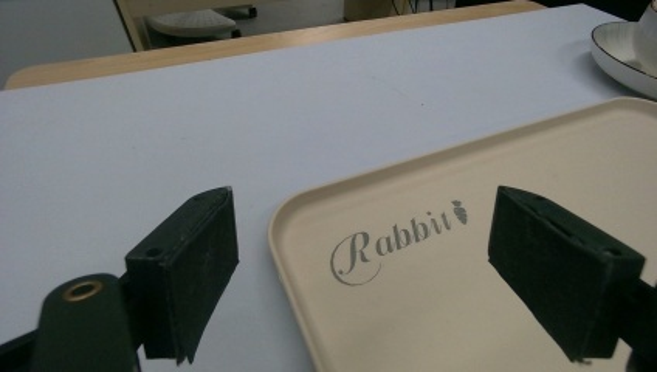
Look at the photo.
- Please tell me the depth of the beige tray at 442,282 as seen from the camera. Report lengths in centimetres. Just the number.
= 18.9
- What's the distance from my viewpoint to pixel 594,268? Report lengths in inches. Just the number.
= 2.5
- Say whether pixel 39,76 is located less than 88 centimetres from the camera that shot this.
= yes
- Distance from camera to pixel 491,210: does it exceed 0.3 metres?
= no
